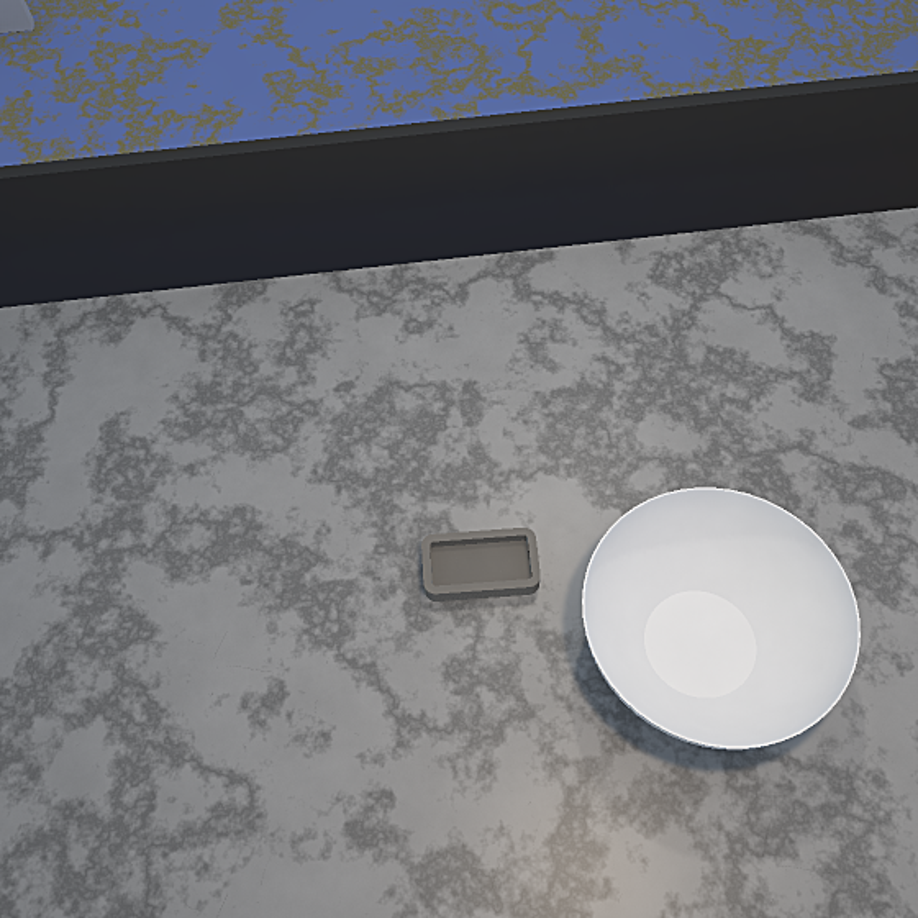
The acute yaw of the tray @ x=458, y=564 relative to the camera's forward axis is 89 deg.
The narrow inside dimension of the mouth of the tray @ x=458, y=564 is 50 millimetres.
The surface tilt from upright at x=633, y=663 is 48 deg.
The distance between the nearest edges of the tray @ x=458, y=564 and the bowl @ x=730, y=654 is 72 millimetres.
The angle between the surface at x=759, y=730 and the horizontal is 55 deg.
